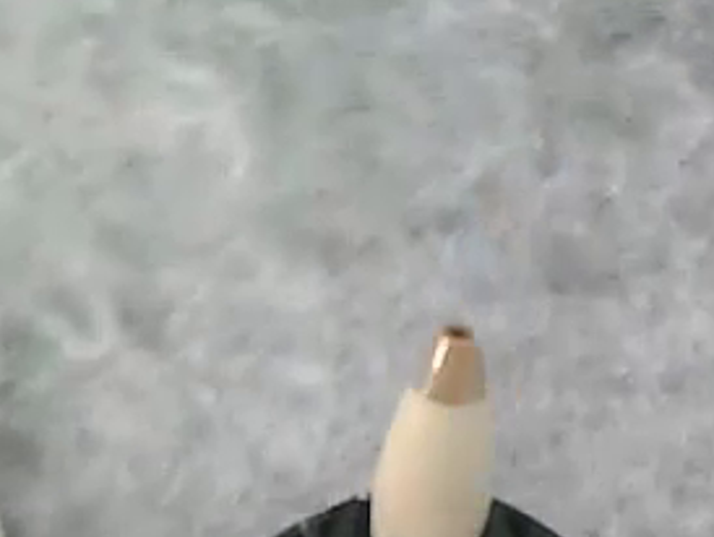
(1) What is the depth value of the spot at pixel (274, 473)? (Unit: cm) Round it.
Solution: 24 cm.
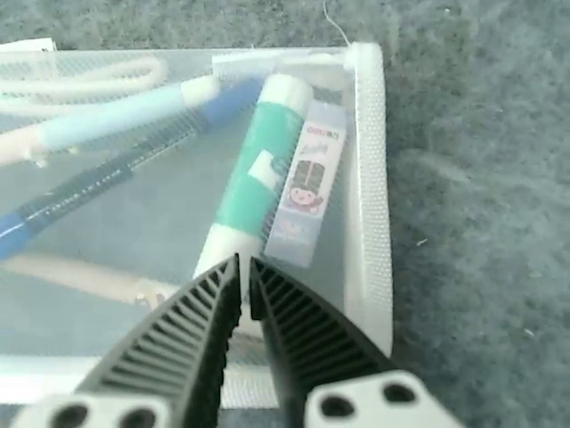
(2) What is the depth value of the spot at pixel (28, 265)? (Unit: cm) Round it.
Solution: 16 cm.
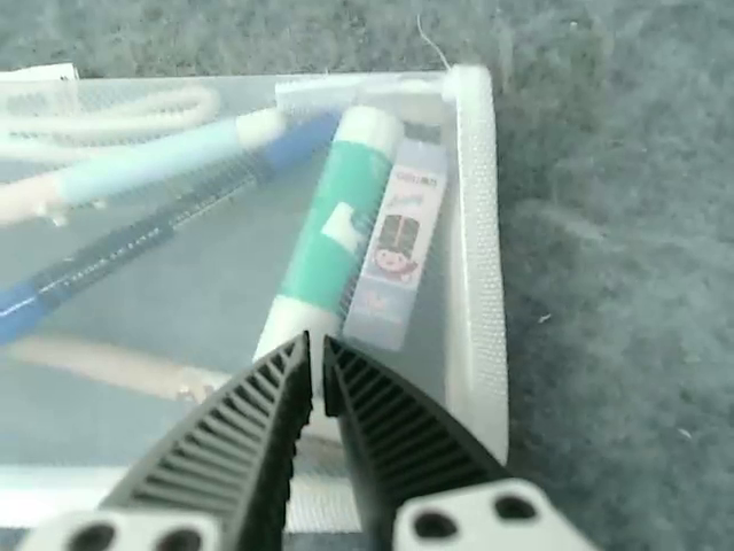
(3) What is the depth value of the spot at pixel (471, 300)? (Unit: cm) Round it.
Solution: 14 cm.
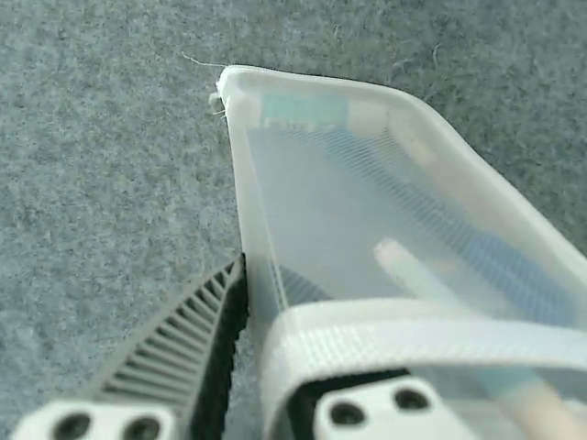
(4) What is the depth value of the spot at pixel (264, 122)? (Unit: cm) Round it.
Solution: 25 cm.
